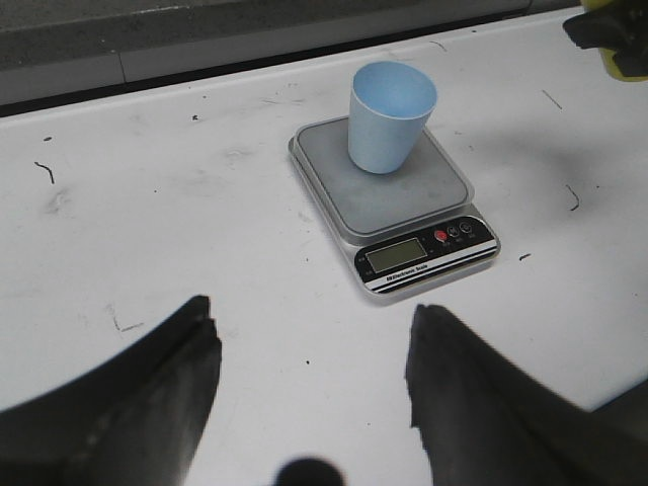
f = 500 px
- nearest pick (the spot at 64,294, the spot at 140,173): spot at 64,294
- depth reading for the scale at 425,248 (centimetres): 45.5
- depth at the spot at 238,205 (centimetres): 48.5
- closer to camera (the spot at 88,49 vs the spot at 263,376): spot at 263,376
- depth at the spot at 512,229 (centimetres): 50.9
